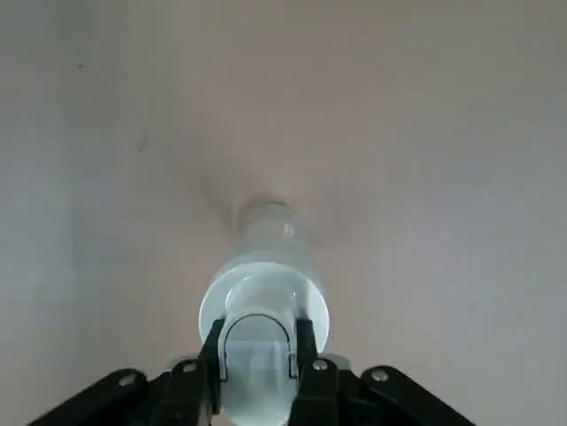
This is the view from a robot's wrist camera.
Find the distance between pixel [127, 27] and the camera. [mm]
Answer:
343 millimeters
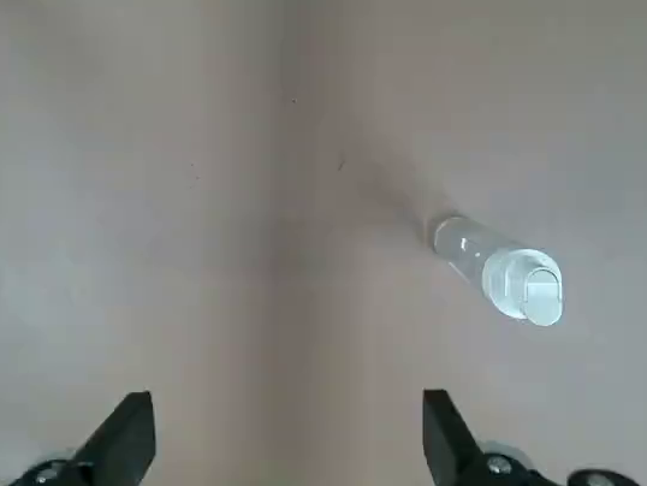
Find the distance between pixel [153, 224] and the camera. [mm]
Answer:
611 millimeters
